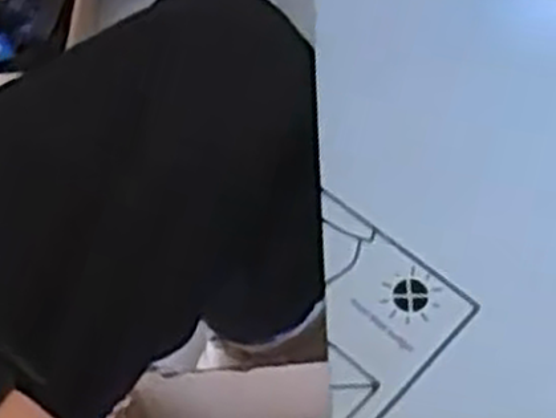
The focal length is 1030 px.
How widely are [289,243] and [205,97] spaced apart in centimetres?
10.8

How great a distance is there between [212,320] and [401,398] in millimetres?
306

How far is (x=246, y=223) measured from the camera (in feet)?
1.95

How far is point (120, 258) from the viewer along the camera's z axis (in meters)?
0.62

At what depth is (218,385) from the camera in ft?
2.44

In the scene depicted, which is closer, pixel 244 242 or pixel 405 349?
pixel 405 349

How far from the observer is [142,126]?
569mm

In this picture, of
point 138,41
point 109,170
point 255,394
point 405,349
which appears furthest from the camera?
point 255,394

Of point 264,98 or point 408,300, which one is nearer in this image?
point 408,300

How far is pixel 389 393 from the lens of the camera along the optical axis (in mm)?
385

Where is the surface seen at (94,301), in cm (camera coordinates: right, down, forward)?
(-11.3, 5.7, 64.2)

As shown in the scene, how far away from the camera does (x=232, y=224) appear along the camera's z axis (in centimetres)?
59.8

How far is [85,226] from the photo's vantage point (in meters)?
0.62

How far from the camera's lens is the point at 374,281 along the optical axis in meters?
0.41

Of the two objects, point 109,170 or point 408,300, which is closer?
point 408,300

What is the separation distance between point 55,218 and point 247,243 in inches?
4.58

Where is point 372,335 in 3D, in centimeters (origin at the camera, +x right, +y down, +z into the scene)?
(3.7, 4.9, 39.7)

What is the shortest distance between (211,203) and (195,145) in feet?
0.13

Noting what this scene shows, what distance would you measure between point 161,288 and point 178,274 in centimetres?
1.6

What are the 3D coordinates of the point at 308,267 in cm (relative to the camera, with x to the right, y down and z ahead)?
(1.8, 3.5, 61.8)

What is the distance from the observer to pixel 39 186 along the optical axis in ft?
2.00

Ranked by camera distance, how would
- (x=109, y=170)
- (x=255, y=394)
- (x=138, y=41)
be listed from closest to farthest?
(x=138, y=41) → (x=109, y=170) → (x=255, y=394)

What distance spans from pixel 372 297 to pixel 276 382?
357 mm
